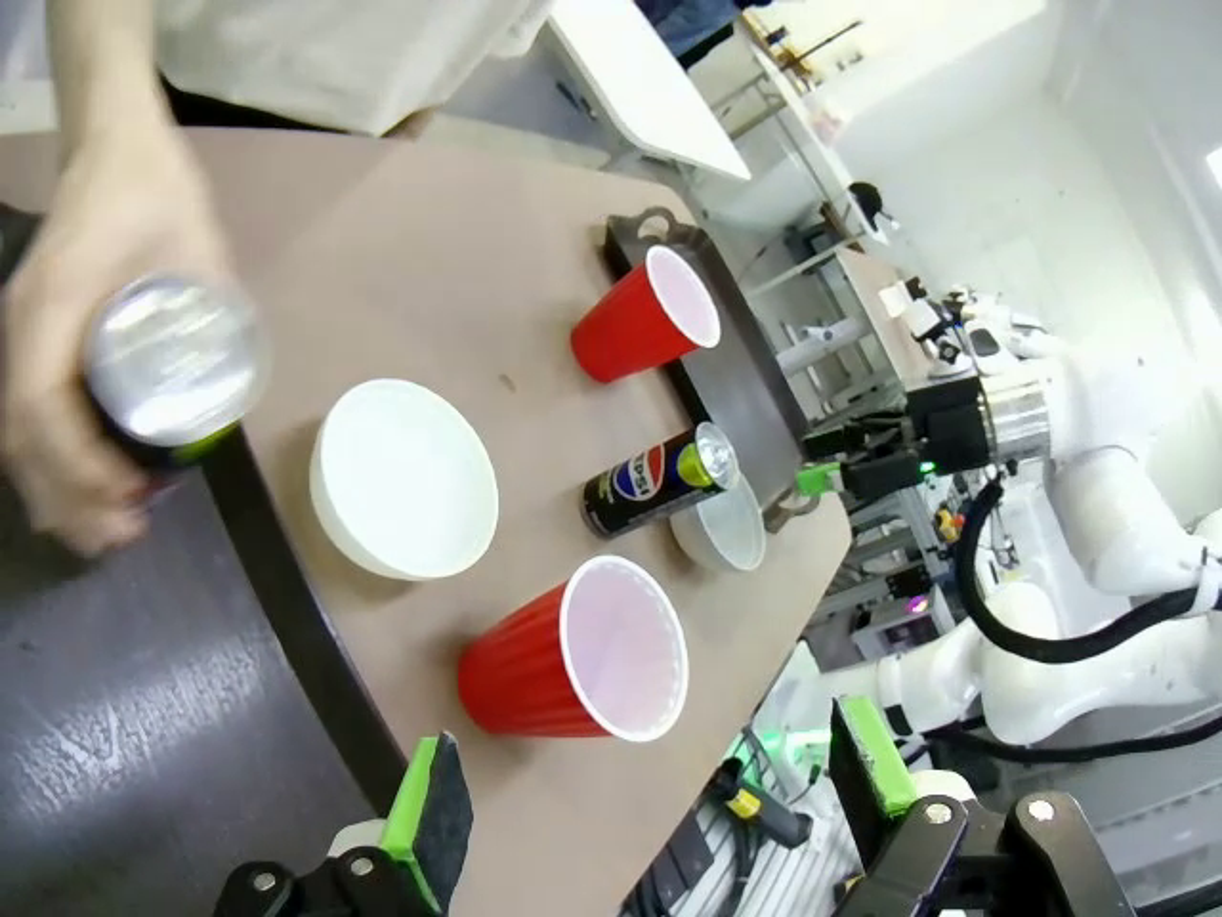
Should a person facing the camera turn left to look at the white bowl at (x=401, y=469)?
A) yes
B) no
-> B)
Hit the white bowl at (x=401, y=469) from its left side, as seen in the image: would it move toward the picture's middle?
A) no
B) yes
-> B)
